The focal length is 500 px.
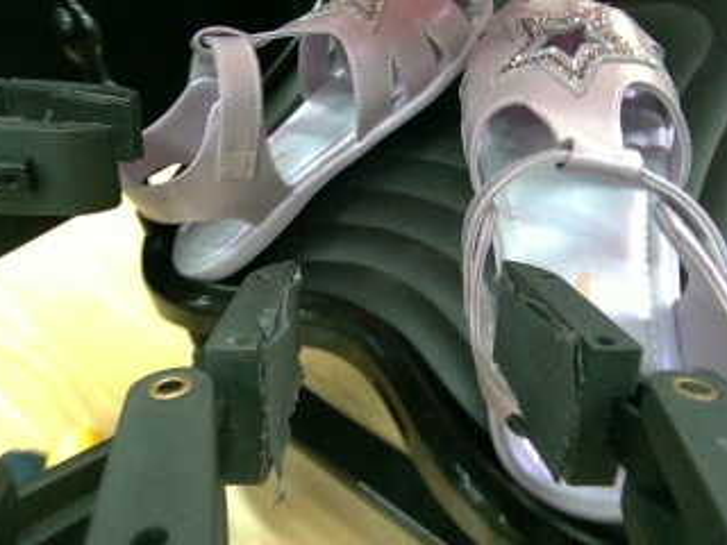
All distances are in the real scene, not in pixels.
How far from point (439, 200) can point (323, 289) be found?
0.196 ft

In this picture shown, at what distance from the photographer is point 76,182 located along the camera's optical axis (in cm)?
12.8

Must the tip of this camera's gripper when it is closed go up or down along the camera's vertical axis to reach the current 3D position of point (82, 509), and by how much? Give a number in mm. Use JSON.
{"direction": "down", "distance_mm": 23}

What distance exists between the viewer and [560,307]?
8.0cm

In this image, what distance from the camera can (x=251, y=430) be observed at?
7.1 centimetres

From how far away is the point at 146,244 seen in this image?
0.242 m

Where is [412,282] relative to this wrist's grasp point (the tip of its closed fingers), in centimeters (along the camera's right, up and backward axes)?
(1.2, 0.2, -7.9)

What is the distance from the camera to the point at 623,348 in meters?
0.068

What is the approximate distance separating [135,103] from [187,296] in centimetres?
8.2

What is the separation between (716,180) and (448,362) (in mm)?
110

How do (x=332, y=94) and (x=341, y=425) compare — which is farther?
(x=341, y=425)

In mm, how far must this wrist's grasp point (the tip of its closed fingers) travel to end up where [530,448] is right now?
64

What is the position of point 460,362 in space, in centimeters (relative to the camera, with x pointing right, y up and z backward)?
(3.3, -3.0, -16.7)

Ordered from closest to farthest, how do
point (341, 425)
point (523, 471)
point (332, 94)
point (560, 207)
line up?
1. point (523, 471)
2. point (560, 207)
3. point (332, 94)
4. point (341, 425)

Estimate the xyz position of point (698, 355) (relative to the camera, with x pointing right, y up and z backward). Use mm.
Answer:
(100, -25, -148)

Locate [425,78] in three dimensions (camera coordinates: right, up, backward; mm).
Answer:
(27, 83, -212)

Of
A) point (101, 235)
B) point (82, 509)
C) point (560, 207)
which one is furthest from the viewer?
point (101, 235)

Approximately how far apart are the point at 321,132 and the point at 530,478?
0.531ft

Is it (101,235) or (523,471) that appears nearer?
(523,471)

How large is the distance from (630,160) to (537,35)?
64 mm

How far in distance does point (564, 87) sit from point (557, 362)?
0.121m

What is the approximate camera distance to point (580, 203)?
0.515 feet

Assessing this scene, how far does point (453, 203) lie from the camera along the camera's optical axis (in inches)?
7.90

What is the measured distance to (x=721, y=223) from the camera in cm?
16.2

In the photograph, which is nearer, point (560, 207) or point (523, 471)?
point (523, 471)

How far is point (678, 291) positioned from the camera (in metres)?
0.157

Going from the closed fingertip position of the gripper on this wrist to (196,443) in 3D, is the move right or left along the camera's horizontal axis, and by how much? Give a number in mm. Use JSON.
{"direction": "left", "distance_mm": 26}
